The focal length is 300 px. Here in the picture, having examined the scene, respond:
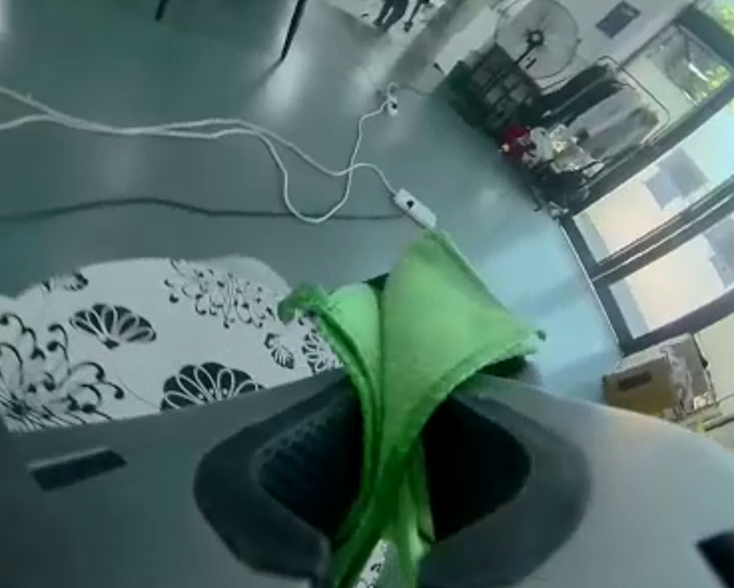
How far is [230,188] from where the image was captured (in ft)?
2.650

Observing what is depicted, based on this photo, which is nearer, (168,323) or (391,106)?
(168,323)

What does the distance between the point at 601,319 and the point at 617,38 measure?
281.0 cm

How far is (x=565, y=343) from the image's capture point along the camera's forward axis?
1715 mm

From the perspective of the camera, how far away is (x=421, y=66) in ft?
8.328

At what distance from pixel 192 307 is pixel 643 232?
3.310 metres

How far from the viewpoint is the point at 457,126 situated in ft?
7.253

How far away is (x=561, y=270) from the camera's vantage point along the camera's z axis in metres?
2.164

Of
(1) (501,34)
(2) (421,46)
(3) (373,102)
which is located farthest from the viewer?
(2) (421,46)

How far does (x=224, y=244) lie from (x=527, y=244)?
193.4cm

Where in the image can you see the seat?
[120,333]

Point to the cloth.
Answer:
[409, 333]

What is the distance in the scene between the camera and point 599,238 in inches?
96.44

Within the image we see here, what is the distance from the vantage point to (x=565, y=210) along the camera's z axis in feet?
8.110

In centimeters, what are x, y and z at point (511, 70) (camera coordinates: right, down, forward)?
(153.7, -232.1, 239.0)

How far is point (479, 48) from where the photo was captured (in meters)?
2.542

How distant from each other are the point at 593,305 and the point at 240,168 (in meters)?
2.898

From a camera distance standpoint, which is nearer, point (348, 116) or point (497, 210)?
point (348, 116)

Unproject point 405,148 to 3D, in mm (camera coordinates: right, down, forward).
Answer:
(208, -797, 1512)
